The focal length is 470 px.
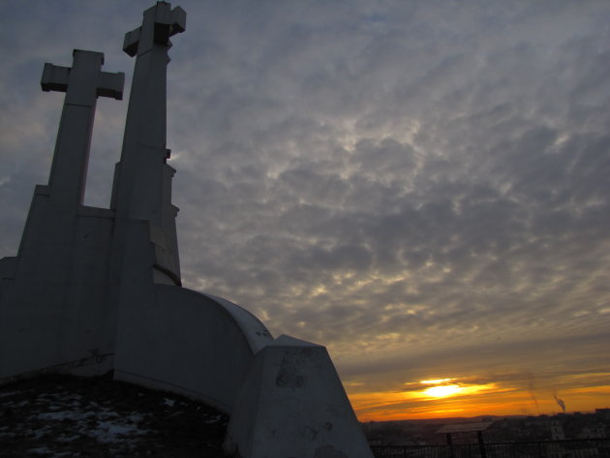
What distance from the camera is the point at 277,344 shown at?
7059 mm

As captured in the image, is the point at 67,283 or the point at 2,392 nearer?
the point at 2,392

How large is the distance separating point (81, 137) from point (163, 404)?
8.54 meters

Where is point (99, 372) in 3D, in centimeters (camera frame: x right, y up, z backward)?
(-525, -366, -1195)

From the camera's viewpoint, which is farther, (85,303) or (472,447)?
(85,303)

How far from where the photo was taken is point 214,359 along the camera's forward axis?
31.2 ft

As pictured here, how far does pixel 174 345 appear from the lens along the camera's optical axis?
34.5 ft

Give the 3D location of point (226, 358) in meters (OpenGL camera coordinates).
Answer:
(-1.55, -2.54, -9.17)

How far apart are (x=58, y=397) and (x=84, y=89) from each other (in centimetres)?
937

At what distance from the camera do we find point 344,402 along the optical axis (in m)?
6.64

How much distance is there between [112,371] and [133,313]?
5.47 ft

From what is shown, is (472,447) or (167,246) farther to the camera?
(167,246)

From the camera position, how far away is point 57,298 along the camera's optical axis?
12.4 meters

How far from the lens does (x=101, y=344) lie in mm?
12297

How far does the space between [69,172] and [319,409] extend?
1081 centimetres

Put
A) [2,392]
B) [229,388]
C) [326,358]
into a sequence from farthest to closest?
[2,392] > [229,388] > [326,358]

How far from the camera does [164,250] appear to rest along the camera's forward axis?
12297 mm

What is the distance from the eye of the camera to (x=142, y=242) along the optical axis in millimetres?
12148

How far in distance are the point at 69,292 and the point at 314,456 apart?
9.28 m

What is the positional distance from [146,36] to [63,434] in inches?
497

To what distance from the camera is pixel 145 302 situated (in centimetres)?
1139

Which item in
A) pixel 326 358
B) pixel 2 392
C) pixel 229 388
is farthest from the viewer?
pixel 2 392

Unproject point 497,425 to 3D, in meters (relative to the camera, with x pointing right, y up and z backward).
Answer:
(4.28, -4.38, -10.44)
